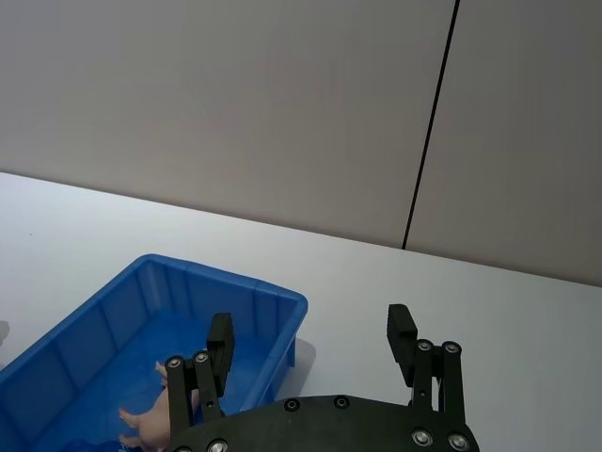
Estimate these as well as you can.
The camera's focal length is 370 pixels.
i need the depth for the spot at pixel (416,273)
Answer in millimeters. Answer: 473 millimeters
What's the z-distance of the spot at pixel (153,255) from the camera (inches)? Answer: 14.4 inches
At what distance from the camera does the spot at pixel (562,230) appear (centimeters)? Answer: 45.0 centimeters
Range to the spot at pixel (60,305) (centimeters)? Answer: 40.8 centimeters
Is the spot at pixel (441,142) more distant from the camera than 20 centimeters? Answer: yes
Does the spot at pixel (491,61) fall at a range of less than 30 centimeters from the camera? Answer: no
